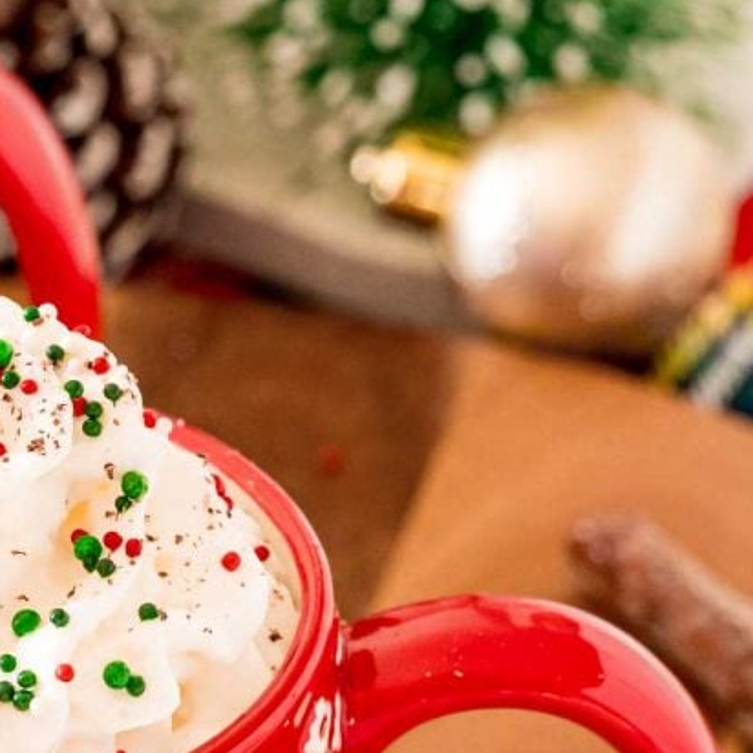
Can the hand, opened 1 inch, get around the gold ornament at 589,220?
no
Tell me the distance between the camera and the gold ornament at 589,220.
Roughly 28 inches from the viewpoint.
